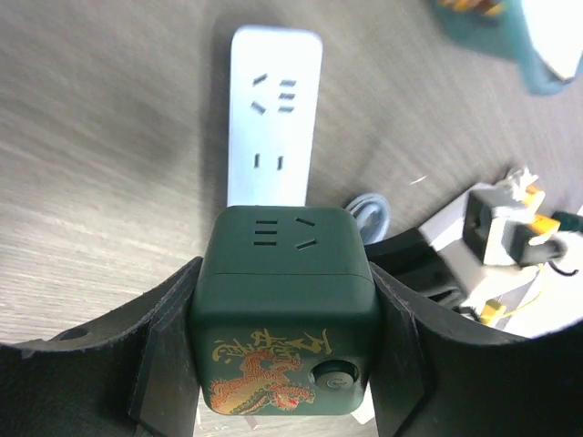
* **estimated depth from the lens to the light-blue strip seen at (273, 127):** 7.8 inches.
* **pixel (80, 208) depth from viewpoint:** 7.1 inches.
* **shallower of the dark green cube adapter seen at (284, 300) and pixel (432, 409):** Pixel (432, 409).
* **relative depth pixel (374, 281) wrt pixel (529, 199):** -15.7 inches.
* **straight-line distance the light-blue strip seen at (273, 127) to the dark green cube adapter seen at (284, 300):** 4.9 inches.
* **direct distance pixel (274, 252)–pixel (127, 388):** 2.4 inches.
